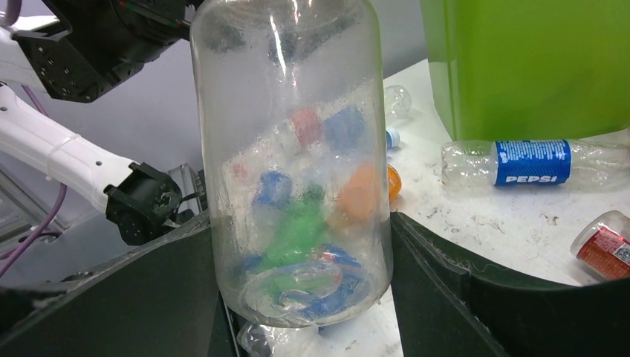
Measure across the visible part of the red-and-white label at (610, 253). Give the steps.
Actual size ≈ 3.6 cm
Opposite edges: (598, 271), (623, 237)
Size in pixels = √((623 - 598)² + (271 - 237)²) = 42 px
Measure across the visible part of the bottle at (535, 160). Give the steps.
Actual size ≈ 5.3 cm
Opposite edges: (535, 183), (536, 140)
Size in pixels = √((536 - 535)² + (183 - 140)²) = 43 px
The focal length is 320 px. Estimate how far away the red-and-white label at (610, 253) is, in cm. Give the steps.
Depth = focal length × actual size / size in pixels = 320 × 3.6 / 42 = 27.4 cm
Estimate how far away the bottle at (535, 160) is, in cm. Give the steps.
Depth = focal length × actual size / size in pixels = 320 × 5.3 / 43 = 39.4 cm
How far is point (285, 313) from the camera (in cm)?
9.8
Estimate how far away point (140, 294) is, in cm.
7.0
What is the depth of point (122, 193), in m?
0.399
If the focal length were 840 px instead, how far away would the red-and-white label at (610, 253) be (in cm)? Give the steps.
Depth = focal length × actual size / size in pixels = 840 × 3.6 / 42 = 72.0 cm
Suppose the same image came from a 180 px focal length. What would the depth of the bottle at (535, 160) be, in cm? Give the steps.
Depth = focal length × actual size / size in pixels = 180 × 5.3 / 43 = 22.2 cm
